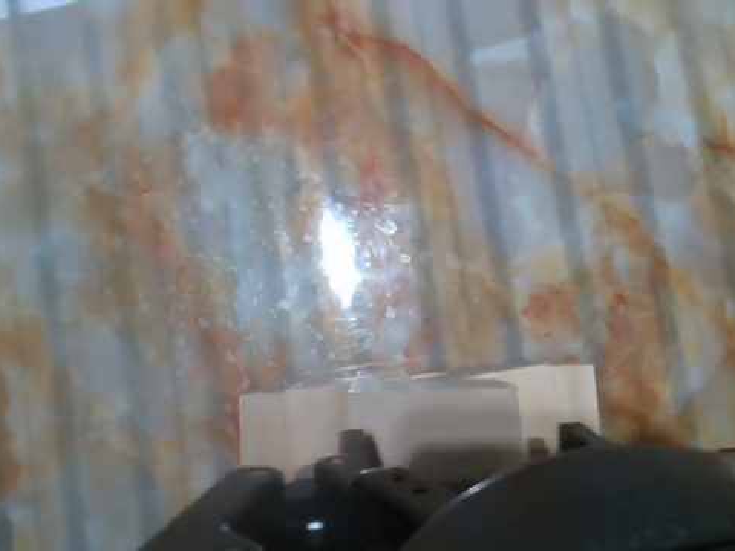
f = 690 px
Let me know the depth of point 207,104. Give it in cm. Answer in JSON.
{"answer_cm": 42.9}
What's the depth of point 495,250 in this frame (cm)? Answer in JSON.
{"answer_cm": 41.9}
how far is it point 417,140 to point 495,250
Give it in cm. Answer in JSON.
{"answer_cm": 8.2}
